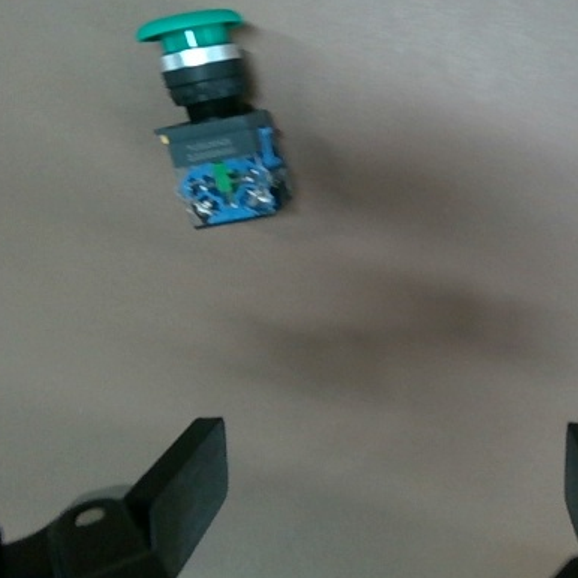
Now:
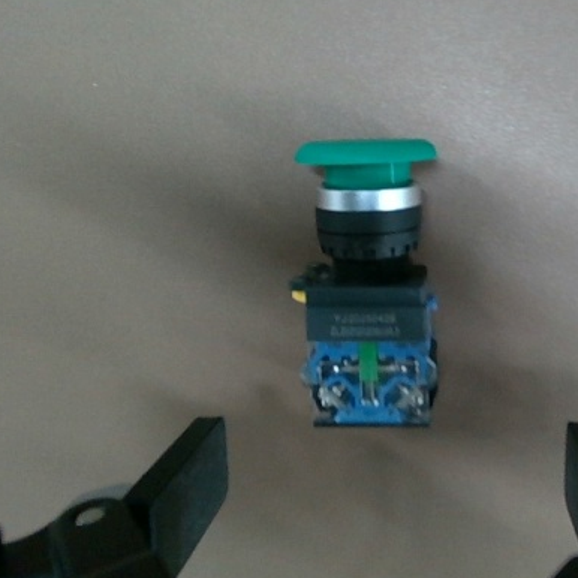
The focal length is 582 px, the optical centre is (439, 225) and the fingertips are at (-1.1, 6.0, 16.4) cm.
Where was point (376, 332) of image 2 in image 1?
[219, 153]
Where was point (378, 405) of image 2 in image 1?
[236, 207]
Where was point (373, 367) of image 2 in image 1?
[226, 180]
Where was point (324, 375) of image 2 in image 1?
[194, 192]
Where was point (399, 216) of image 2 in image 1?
[219, 66]
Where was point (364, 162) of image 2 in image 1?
[182, 27]
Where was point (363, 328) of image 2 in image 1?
[209, 152]
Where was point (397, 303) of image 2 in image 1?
[230, 130]
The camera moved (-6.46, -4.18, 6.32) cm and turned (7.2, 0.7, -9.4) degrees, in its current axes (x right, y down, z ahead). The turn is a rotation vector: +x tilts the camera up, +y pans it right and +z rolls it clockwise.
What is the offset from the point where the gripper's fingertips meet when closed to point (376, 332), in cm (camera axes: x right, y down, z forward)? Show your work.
In image 1: (219, 153)
Lens distortion: small
Without the rotation = (219, 153) rotated by (-7.2, -0.7, 9.4) degrees = (222, 191)
Shift in x = 222 - 376 = -154 px
Pixels from centre = 222 - 439 = -217 px
Depth = (focal length * move right - pixels from centre * move ahead) / shift = (582 * (-6.46) - (-217) * 6.32) / (-154) = (-3759.72 - (-1371.44)) / (-154) = -2388.28 / (-154) = 15.5 cm
Right of the camera = (x - centre x) * depth / focal length = (376 - 439) * 15.5 / 582 = -1.7 cm
Down from the camera = (y - centre y) * depth / focal length = (332 - 225) * 15.5 / 582 = 2.8 cm
Offset = (right, down, depth) - fingertips = (-1.7, 2.8, 15.5) - (-1.1, 6.0, 16.4) = (-0.6, -3.2, -0.9) cm
Is that point where the fingertips would close? no
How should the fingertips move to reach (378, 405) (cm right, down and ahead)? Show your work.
In image 1: (236, 207)
Lens distortion: small
Without the rotation = (236, 207) rotated by (-7.2, -0.7, 9.4) degrees = (228, 246)
Shift in y = 246 - 405 = -159 px
Pixels from centre = 246 - 225 = 21 px
Depth = (focal length * move down - pixels from centre * move ahead) / shift = (582 * (-4.18) - 21 * 6.32) / (-159) = (-2432.76 - 132.72) / (-159) = -2565.48 / (-159) = 16.1 cm
Right of the camera = (x - centre x) * depth / focal length = (378 - 439) * 16.1 / 582 = -1.7 cm
Down from the camera = (y - centre y) * depth / focal length = (405 - 225) * 16.1 / 582 = 5.0 cm
Offset = (right, down, depth) - fingertips = (-1.7, 5.0, 16.1) - (-1.1, 6.0, 16.4) = (-0.6, -1.0, -0.3) cm
Is that point where the fingertips would close? maybe
